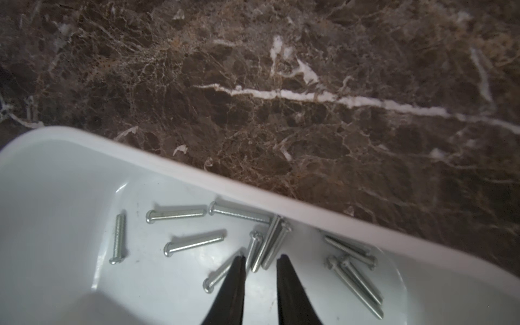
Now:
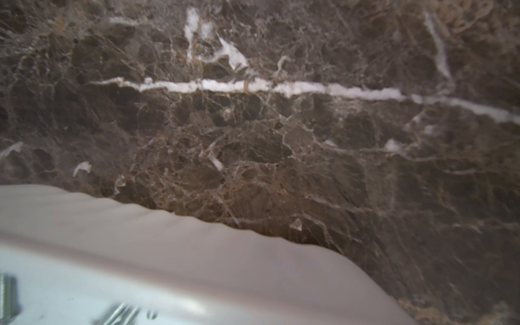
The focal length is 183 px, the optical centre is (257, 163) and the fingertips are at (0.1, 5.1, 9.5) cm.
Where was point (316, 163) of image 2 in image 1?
[370, 162]
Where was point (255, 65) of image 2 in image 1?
[324, 81]
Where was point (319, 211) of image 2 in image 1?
[369, 201]
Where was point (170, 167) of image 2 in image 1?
[249, 155]
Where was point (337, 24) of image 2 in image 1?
[394, 54]
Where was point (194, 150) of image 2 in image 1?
[269, 143]
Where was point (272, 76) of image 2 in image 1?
[337, 91]
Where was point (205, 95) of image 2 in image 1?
[282, 101]
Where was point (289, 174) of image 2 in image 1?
[346, 169]
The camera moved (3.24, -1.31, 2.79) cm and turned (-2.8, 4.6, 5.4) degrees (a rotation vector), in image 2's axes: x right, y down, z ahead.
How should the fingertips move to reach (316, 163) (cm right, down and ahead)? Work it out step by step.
Same point in image 1: (370, 162)
Lens distortion: small
Without the rotation = (370, 162) rotated by (2.8, -4.6, -5.4) degrees = (350, 144)
Parallax in x = 350 - 316 = 34 px
Pixels from centre = 350 - 257 = 93 px
Depth = (focal length * move right - pixels from centre * move ahead) / parallax = (183 * 3.24 - 93 * 2.79) / 34 = (592.92 - 259.47) / 34 = 333.45 / 34 = 9.8 cm
Right of the camera = (x - centre x) * depth / focal length = (316 - 257) * 9.8 / 183 = 3.2 cm
Down from the camera = (y - centre y) * depth / focal length = (163 - 163) * 9.8 / 183 = 0.0 cm
Offset = (right, down, depth) - fingertips = (3.2, 0.0, 9.8) - (0.1, 5.1, 9.5) = (3.1, -5.1, 0.3) cm
Is that point where the fingertips would close? no
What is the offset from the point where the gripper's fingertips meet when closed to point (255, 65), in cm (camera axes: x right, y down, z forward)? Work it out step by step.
Same point in image 1: (324, 81)
Lens distortion: small
Without the rotation = (324, 81) rotated by (2.8, -4.6, -5.4) degrees = (301, 67)
Parallax in x = 301 - 255 = 46 px
Pixels from centre = 301 - 257 = 44 px
Depth = (focal length * move right - pixels from centre * move ahead) / parallax = (183 * 3.24 - 44 * 2.79) / 46 = (592.92 - 122.76) / 46 = 470.16 / 46 = 10.2 cm
Right of the camera: about -0.1 cm
Down from the camera: about -5.1 cm
Offset = (right, down, depth) - fingertips = (-0.1, -5.1, 10.2) - (0.1, 5.1, 9.5) = (-0.2, -10.2, 0.7) cm
Is that point where the fingertips would close? no
